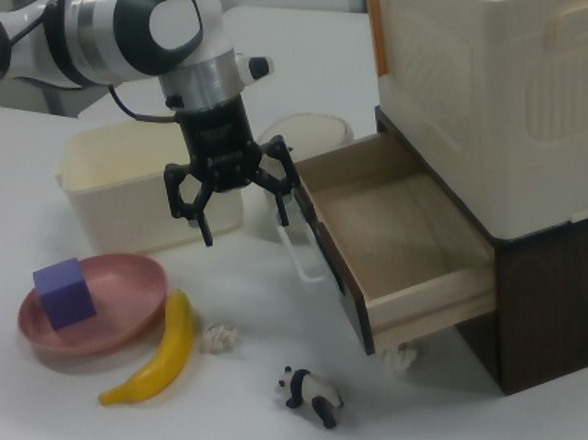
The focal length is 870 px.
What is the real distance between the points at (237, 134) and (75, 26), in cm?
21.0
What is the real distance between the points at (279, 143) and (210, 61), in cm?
12.8
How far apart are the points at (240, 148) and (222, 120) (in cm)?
5.1
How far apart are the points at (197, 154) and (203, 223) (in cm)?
9.1
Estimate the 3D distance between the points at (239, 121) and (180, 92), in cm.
7.3
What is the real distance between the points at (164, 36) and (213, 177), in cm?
19.9
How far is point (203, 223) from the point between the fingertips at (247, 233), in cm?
5.5
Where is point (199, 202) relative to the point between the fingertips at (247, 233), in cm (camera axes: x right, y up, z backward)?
-5.2, 3.7, 3.5
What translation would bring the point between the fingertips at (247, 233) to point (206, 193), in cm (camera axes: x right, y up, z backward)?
-4.3, 4.7, 4.2
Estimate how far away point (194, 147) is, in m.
0.955
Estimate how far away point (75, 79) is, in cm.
86.8
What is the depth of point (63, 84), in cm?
88.3
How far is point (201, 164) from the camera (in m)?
0.980
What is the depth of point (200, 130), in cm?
94.1
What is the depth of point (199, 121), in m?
0.937
